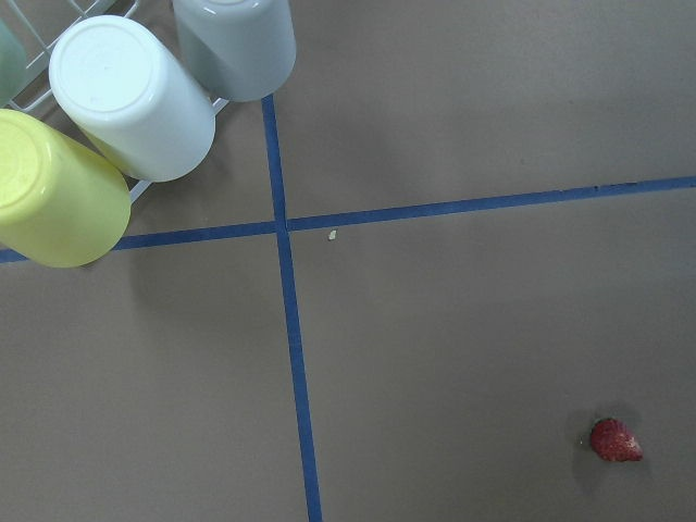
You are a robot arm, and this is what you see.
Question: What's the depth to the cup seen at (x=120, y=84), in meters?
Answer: Around 0.244 m.

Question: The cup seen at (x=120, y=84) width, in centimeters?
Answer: About 6.1 cm, judging by the image.

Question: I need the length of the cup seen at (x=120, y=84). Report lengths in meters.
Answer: About 0.099 m, I think.

